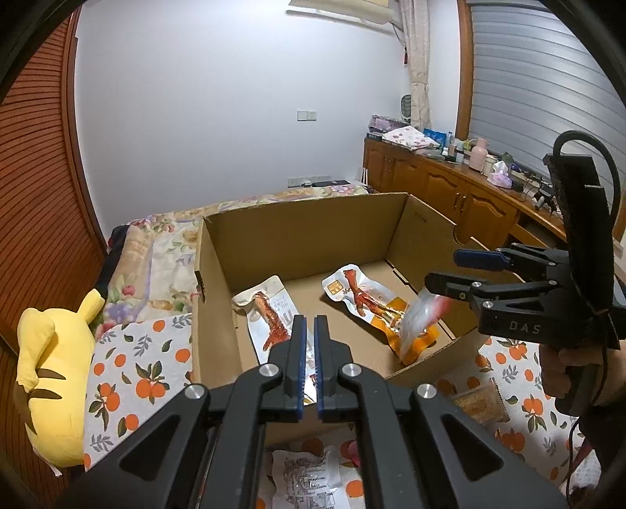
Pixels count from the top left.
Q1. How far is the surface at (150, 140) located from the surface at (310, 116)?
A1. I get 133 centimetres.

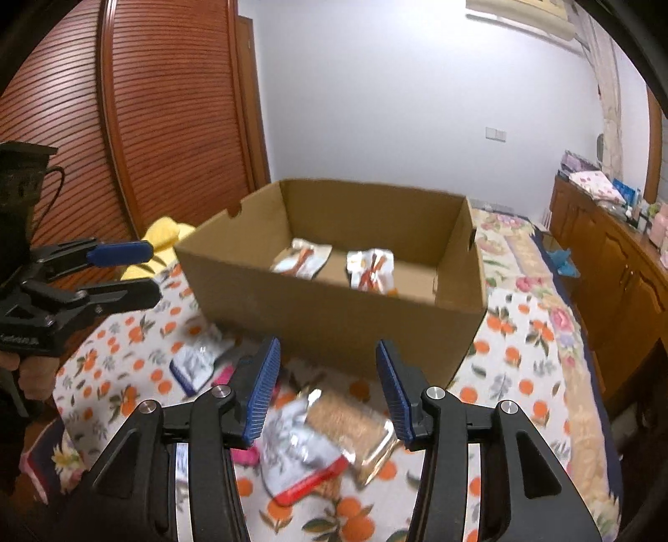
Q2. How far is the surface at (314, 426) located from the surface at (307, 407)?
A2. I get 2 centimetres.

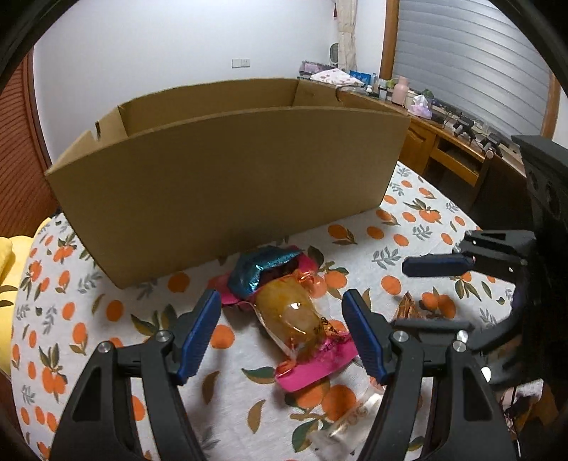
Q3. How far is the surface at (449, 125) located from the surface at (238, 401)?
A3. I get 176 centimetres.

